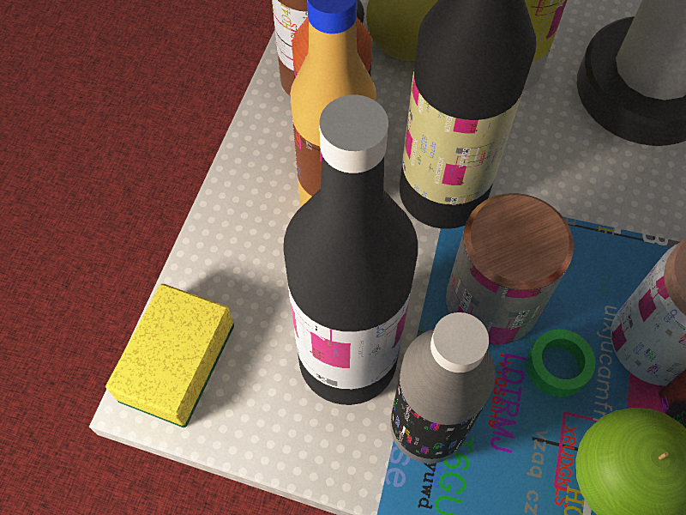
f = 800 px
Q: Which one is closer to the lens, the can @ <509, 263> or pixel <95, 245>, in this image?
A: The can @ <509, 263>.
Q: Which one is closer to the lens, pixel <300, 20> or the bottle @ <350, 261>, in this image?
A: The bottle @ <350, 261>.
Q: Which one is closer to the lens, pixel <426, 8> or pixel <517, 95>, in this image?
A: Pixel <517, 95>.
Q: Which one is closer to the lens, pixel <39, 164> or pixel <492, 362>, in this image?
A: Pixel <492, 362>.
